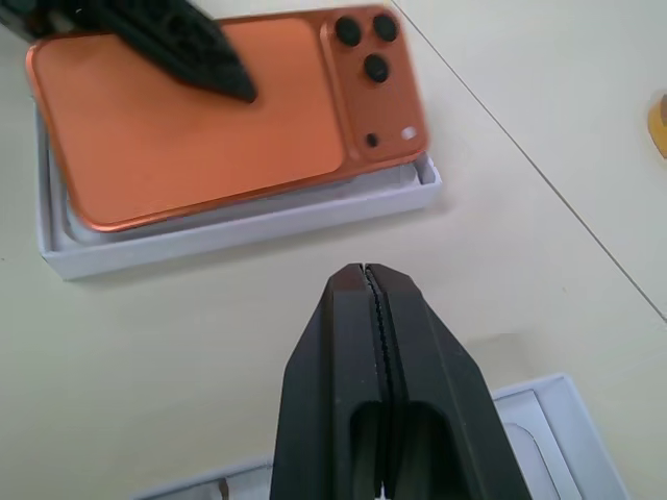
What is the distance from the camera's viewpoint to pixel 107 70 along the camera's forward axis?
6.59 inches

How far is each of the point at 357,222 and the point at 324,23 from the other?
0.10 m

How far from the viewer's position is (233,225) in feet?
0.61

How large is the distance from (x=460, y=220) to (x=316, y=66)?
0.11 metres

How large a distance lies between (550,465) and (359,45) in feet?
0.69

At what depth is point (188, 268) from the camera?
18.6cm

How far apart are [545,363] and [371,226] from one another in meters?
0.11

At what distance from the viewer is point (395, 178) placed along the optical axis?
230 millimetres

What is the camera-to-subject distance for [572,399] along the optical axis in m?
0.18

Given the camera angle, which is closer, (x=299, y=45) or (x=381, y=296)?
(x=381, y=296)

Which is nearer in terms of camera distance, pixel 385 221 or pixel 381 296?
pixel 381 296

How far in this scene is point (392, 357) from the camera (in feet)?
0.22

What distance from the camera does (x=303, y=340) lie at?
0.238 ft

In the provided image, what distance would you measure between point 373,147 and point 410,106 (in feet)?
0.10

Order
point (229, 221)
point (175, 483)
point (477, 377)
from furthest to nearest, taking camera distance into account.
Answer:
1. point (229, 221)
2. point (175, 483)
3. point (477, 377)

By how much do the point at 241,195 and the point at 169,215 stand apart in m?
0.03

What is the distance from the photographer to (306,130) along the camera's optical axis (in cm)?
19.7

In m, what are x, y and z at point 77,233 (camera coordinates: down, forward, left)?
(-0.007, 0.182, 0.112)

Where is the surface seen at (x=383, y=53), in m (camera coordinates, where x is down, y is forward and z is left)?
(-0.100, 0.209, -0.028)

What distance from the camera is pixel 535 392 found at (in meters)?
0.18

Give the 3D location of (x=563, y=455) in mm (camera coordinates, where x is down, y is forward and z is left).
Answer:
(87, 171, -99)

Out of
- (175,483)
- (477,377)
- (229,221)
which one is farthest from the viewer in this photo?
(229,221)

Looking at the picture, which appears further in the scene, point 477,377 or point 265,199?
point 265,199
